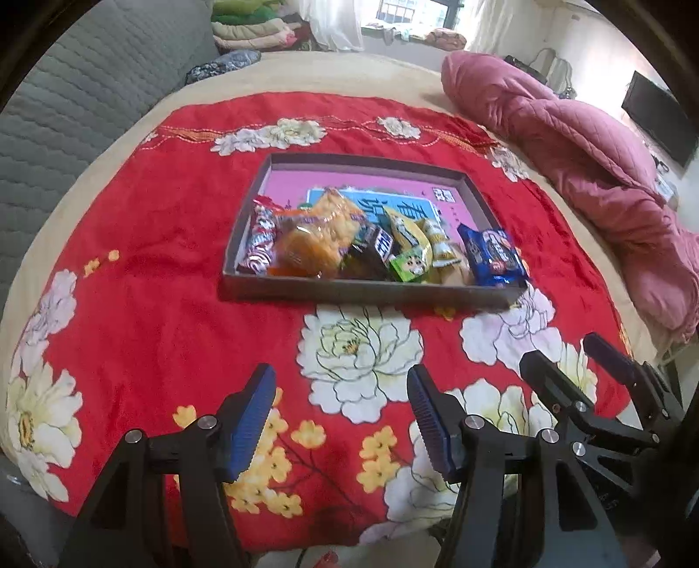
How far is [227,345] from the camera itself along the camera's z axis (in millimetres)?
203

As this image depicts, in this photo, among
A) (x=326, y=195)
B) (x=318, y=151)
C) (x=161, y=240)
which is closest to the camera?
(x=326, y=195)

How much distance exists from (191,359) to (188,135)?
1.521 ft

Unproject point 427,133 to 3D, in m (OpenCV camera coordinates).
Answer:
(0.176, -0.352, 0.477)

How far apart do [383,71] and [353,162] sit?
3.326 feet

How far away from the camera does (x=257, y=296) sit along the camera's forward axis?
233 mm

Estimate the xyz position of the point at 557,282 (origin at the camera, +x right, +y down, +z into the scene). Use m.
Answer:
(0.309, -0.024, 0.301)

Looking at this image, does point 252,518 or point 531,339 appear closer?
point 252,518

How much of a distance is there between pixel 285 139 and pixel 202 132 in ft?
0.618

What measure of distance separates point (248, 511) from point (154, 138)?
622 mm

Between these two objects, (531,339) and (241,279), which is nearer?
(241,279)

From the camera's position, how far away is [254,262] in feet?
0.747

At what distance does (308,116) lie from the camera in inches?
18.22

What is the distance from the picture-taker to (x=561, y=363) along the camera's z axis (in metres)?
0.222

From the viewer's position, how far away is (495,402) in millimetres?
197

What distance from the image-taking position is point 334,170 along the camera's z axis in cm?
35.7

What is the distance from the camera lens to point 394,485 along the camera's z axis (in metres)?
0.153

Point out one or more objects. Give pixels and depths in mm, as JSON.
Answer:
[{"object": "red floral blanket", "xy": [166, 226], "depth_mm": 266}, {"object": "tray", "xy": [363, 294], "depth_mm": 231}]
